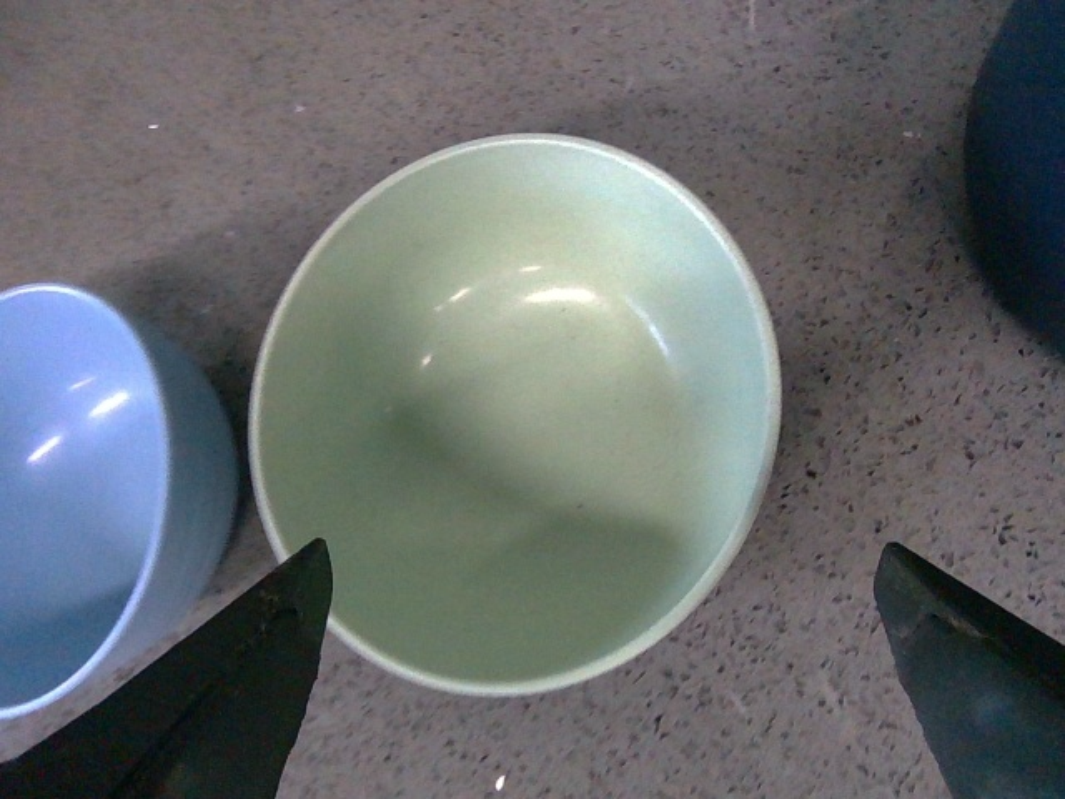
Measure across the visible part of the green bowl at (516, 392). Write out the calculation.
Actual size ≈ 12.9 cm
Opposite edges: (359, 200), (674, 626)
Size in pixels = √((674 - 359)² + (626 - 200)²) = 530 px
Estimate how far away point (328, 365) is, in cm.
18.9
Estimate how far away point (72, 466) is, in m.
0.26
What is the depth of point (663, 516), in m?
0.19
